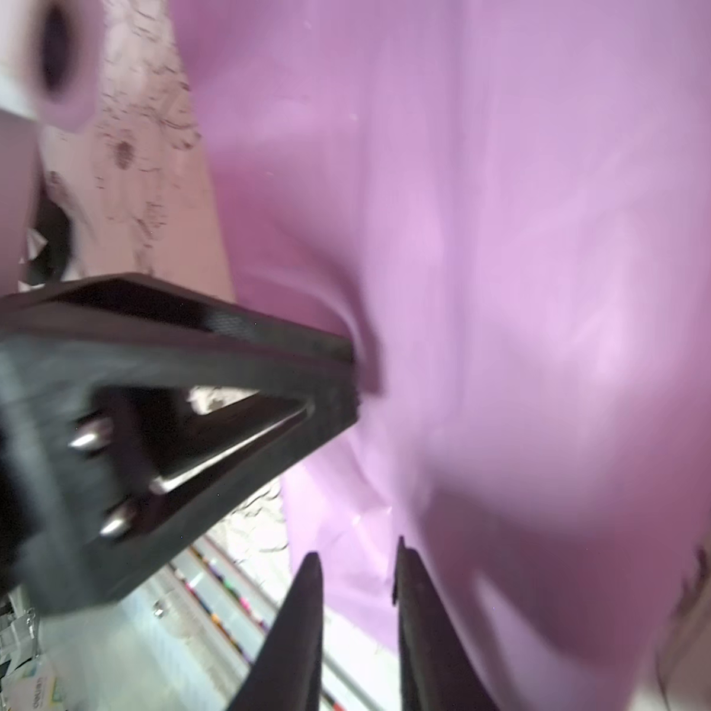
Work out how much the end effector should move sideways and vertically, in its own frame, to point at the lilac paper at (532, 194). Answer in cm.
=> Right by 3.1 cm, then up by 7.8 cm.
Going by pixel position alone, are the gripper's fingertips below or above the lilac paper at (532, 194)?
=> Below.
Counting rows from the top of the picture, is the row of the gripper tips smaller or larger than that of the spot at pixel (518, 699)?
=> Smaller.
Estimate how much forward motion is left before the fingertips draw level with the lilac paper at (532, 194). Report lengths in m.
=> Approximately 0.011 m.
